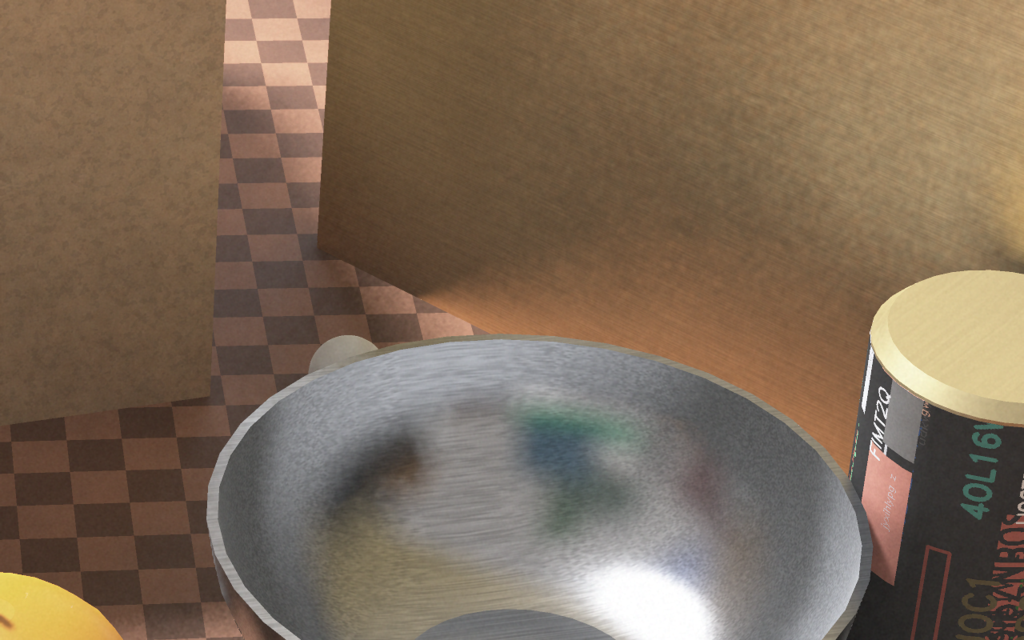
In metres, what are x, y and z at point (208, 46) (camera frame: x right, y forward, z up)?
(-0.088, 1.101, 0.079)

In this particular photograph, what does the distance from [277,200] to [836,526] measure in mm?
296

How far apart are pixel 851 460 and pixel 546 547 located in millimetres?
99

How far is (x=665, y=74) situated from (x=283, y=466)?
0.550 ft

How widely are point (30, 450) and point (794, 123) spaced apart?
0.248m

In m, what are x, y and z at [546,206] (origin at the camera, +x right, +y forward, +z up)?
(0.010, 1.173, 0.035)

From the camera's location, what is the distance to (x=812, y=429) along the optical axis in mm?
1139

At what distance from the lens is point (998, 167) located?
3.467ft

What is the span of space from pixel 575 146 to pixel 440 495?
0.126 metres

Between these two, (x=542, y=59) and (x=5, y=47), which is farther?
(x=542, y=59)

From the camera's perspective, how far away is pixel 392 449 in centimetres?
109.0

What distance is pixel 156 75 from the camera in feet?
3.607

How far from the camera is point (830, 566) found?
3.423 feet

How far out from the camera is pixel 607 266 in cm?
116.6

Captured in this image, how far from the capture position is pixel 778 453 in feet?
3.513

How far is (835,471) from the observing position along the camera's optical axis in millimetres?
1049

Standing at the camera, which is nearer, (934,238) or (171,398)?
(934,238)

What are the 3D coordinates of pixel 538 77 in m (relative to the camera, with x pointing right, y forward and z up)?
(0.008, 1.153, 0.074)

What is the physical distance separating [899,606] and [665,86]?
0.180 m

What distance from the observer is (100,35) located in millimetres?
1086
